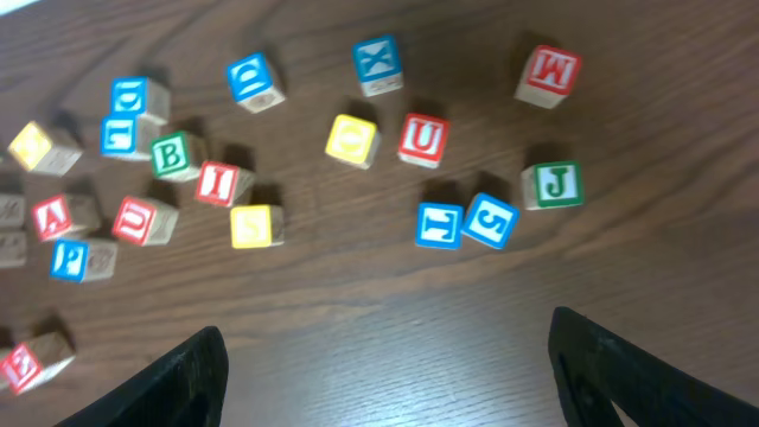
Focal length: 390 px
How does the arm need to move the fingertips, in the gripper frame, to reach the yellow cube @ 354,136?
17 millimeters to the left / 5 millimeters up / 203 millimeters forward
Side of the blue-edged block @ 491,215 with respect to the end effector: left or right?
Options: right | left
right
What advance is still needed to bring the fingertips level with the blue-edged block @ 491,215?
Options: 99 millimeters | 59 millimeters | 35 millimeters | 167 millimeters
167 millimeters
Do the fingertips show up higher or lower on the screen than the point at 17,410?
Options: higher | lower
higher
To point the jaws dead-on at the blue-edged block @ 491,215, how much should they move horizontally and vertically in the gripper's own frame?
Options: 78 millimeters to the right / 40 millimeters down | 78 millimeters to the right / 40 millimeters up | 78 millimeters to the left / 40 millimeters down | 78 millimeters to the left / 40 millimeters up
78 millimeters to the right / 40 millimeters down
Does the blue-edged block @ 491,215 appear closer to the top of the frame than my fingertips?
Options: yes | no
yes
